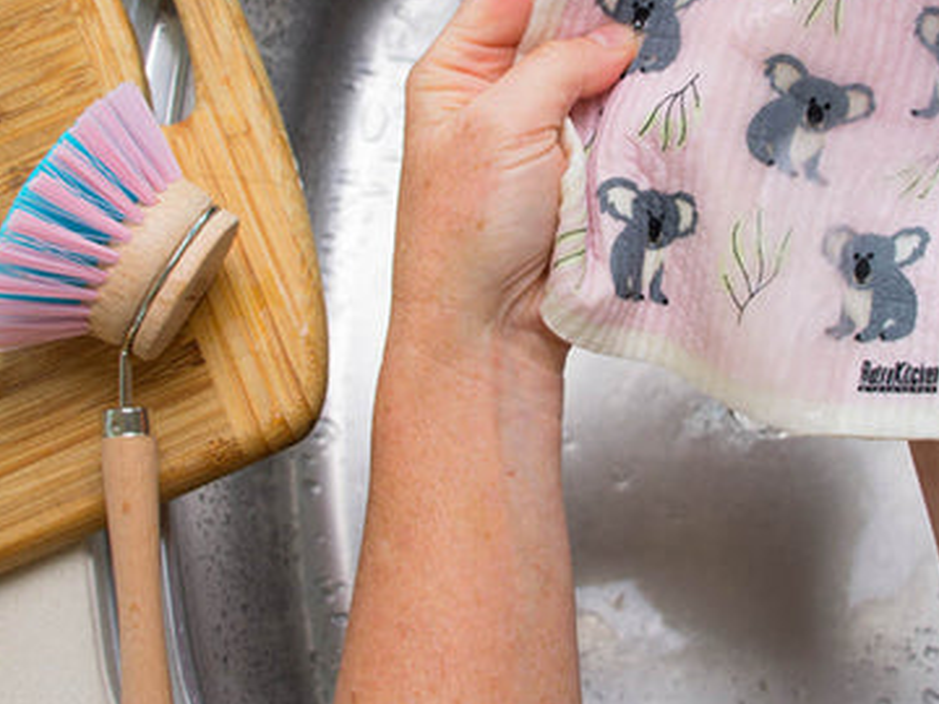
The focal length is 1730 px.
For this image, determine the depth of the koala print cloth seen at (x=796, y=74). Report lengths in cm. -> 51.3 centimetres
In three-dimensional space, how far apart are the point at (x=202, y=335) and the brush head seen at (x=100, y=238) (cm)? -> 4.4 centimetres
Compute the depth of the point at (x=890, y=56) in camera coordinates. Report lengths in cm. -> 51.5 centimetres
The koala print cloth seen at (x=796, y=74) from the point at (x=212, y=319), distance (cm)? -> 18.7 centimetres
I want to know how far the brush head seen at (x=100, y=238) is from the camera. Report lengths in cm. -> 48.5 centimetres
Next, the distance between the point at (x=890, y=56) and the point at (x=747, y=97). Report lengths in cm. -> 4.5 centimetres
